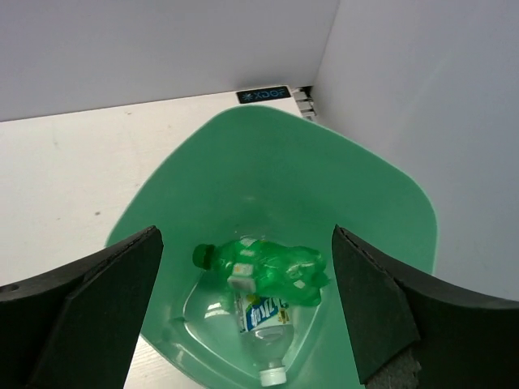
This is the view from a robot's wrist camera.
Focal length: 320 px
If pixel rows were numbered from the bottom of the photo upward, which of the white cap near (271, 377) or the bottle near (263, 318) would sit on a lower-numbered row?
The white cap.
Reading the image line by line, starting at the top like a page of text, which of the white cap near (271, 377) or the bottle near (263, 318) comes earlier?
The bottle.
